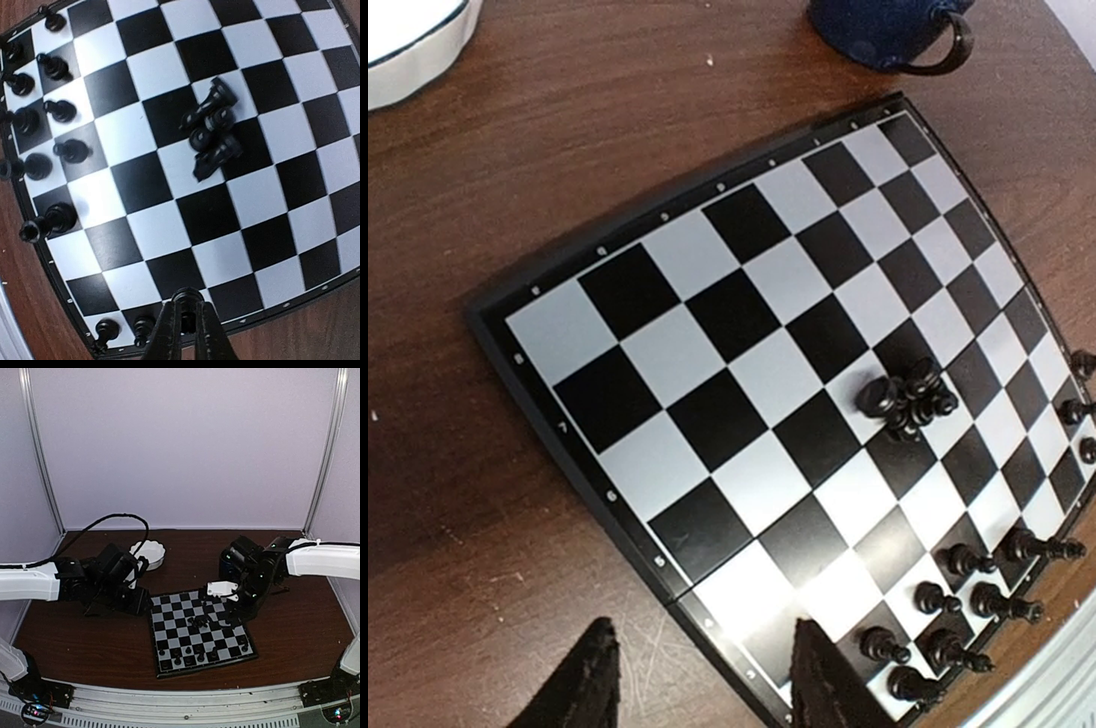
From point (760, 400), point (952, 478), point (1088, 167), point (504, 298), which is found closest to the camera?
point (504, 298)

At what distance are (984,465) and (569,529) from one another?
20.4 cm

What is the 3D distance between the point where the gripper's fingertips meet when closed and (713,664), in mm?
115

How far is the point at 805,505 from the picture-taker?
208 mm

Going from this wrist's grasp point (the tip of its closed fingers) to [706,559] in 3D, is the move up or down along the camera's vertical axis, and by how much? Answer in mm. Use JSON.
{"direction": "down", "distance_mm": 21}

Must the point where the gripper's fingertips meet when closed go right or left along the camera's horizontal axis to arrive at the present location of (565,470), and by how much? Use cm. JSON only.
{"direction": "left", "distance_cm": 5.8}

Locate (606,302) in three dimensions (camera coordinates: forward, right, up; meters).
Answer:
(0.199, -0.050, 0.025)

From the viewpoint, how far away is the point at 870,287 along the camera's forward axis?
0.238m

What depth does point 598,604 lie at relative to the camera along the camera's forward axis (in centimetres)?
19.0

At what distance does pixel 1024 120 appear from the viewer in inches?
13.63

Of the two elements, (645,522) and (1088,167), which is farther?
(1088,167)

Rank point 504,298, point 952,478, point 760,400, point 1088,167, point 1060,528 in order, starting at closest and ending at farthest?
point 504,298 → point 760,400 → point 952,478 → point 1060,528 → point 1088,167

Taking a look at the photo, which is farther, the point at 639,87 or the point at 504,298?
the point at 639,87

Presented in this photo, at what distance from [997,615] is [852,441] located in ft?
0.403

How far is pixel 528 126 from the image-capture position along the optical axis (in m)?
0.219

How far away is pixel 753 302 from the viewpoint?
21.8cm

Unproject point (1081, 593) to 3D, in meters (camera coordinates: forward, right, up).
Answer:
(0.275, 0.246, -0.156)

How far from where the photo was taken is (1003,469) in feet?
0.804

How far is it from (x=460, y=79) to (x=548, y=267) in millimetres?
130

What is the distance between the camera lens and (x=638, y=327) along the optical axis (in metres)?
0.201

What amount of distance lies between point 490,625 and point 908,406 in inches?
8.10

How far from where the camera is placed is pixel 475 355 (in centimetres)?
19.4

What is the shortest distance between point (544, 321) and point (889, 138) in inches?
8.31

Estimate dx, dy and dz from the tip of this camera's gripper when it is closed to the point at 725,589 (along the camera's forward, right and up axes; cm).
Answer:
(10.0, 0.2, -3.4)

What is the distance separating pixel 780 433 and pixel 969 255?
15.6 centimetres

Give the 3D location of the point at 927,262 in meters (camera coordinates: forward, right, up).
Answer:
(0.253, 0.103, 0.053)

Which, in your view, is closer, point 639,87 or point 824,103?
point 639,87
